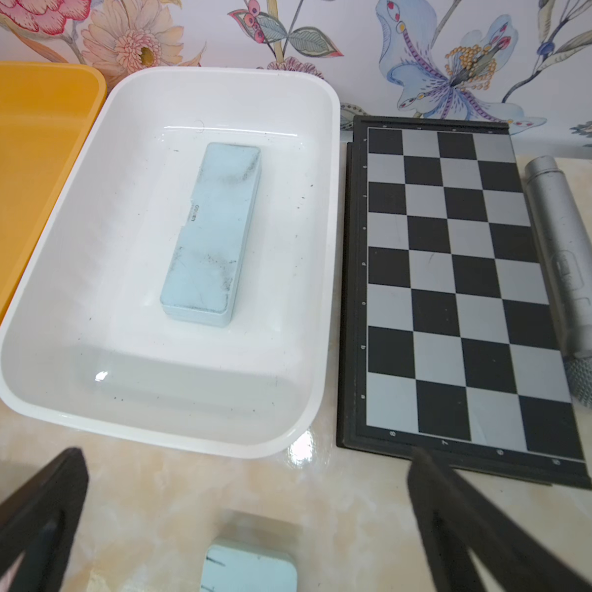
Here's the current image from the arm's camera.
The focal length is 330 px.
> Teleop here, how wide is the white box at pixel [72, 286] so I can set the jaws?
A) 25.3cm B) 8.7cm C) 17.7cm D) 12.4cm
A
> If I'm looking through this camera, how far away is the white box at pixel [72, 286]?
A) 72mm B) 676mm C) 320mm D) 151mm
C
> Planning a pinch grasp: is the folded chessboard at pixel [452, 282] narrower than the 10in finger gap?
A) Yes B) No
A
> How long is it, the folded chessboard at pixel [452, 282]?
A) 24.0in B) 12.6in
B
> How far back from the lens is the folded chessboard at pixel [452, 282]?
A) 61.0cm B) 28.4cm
B
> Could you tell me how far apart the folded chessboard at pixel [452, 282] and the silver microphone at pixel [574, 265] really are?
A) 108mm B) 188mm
A
